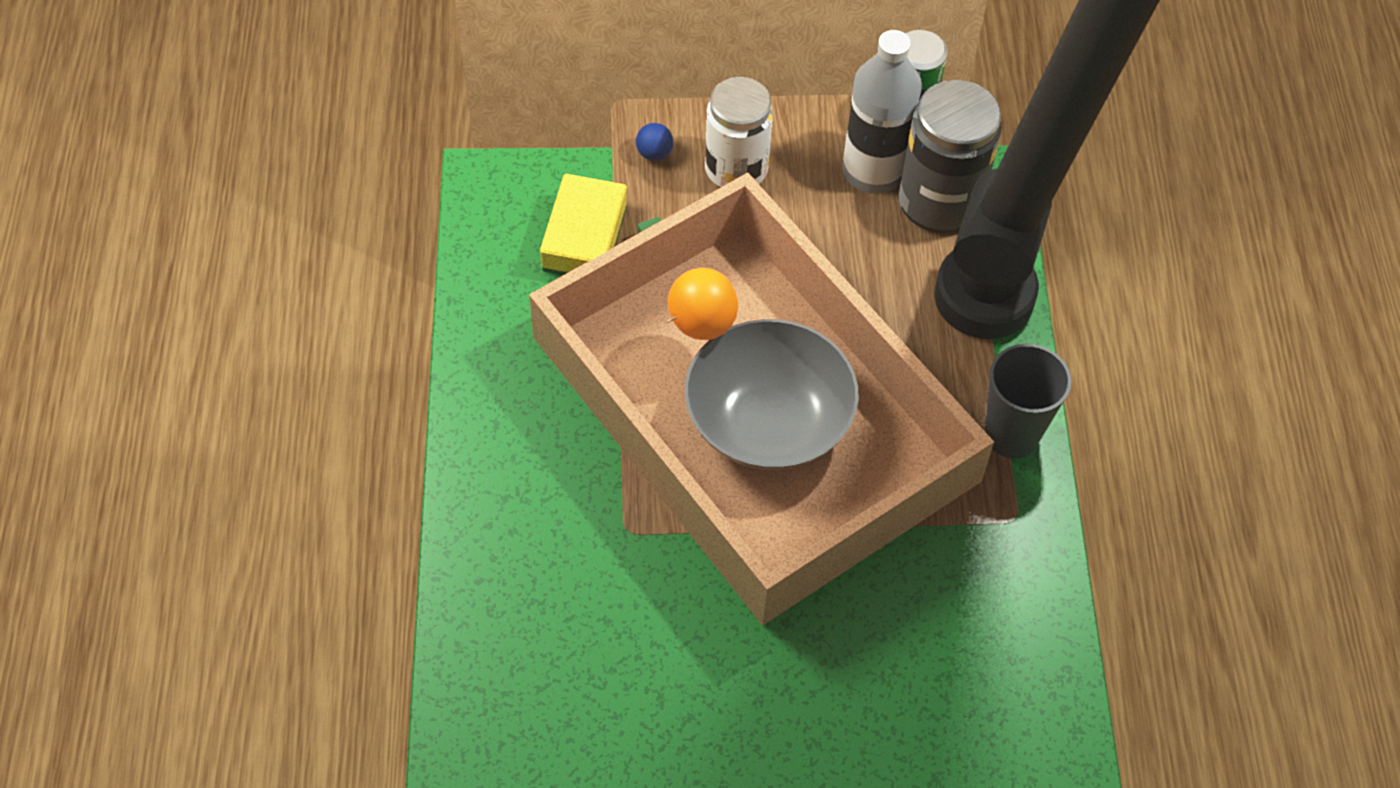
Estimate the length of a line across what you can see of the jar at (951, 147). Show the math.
Physical size ≈ 15.9 cm
Opposite edges: (935, 231), (965, 81)
Size in the image = √((965 - 935)² + (231 - 81)²) = 153 px
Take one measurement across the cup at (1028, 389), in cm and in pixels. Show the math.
Physical size ≈ 10.8 cm
Opposite edges: (1023, 456), (1033, 344)
Size in the image = √((1033 - 1023)² + (456 - 344)²) = 112 px
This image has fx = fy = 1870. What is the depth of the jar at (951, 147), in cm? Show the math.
Depth = focal length × physical size / size in the image = 1870 × 15.9 / 153 = 194.3 cm
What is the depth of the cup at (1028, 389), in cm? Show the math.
Depth = focal length × physical size / size in the image = 1870 × 10.8 / 112 = 180.3 cm
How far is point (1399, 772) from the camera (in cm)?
246.4
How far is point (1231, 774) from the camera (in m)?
2.457
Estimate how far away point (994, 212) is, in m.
1.733
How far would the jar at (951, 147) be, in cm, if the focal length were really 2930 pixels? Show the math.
Depth = focal length × physical size / size in the image = 2930 × 15.9 / 153 = 304.5 cm
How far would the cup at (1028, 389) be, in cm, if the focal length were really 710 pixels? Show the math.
Depth = focal length × physical size / size in the image = 710 × 10.8 / 112 = 68.5 cm
